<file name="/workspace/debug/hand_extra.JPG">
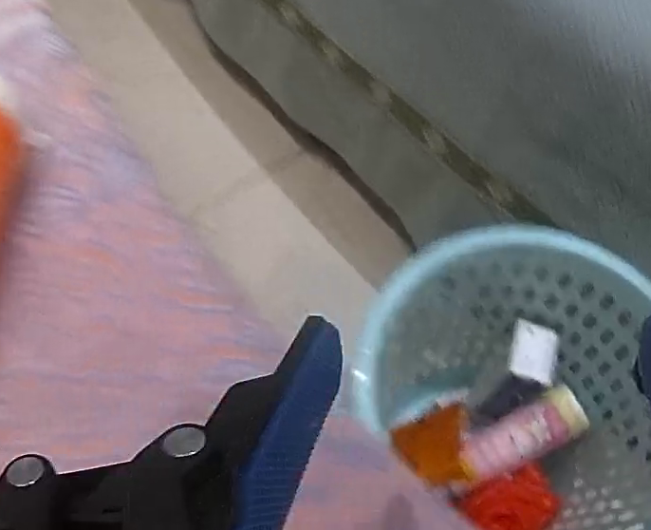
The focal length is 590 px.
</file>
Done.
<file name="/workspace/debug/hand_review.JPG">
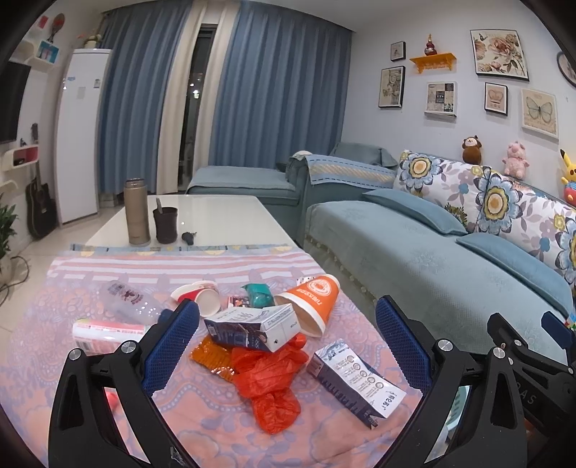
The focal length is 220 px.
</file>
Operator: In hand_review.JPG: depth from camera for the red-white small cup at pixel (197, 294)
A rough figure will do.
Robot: I'd say 335 millimetres.
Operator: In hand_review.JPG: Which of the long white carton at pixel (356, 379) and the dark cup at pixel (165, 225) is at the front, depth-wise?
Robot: I'd say the long white carton.
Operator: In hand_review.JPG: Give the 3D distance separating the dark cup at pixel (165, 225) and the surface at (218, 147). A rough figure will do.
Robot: Just about 1867 millimetres.
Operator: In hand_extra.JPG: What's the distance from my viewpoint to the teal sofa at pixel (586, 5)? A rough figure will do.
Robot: I'd say 364 millimetres.
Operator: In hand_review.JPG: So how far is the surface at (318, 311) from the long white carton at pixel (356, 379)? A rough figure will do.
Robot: Looks like 130 millimetres.
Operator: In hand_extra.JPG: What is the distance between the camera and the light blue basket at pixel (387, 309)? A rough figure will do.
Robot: 395 millimetres from the camera.
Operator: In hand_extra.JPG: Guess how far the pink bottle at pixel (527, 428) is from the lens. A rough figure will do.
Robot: It's about 496 millimetres away.
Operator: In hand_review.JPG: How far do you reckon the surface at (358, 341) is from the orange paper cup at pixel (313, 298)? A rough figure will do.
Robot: approx 110 millimetres
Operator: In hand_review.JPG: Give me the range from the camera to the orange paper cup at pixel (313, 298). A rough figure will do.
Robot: The camera is 352 millimetres from the orange paper cup at pixel (313, 298).
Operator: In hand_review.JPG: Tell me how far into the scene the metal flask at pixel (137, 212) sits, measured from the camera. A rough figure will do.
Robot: It's about 502 millimetres away.
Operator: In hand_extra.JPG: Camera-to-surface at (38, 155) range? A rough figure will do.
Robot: The surface at (38, 155) sits about 255 millimetres away.
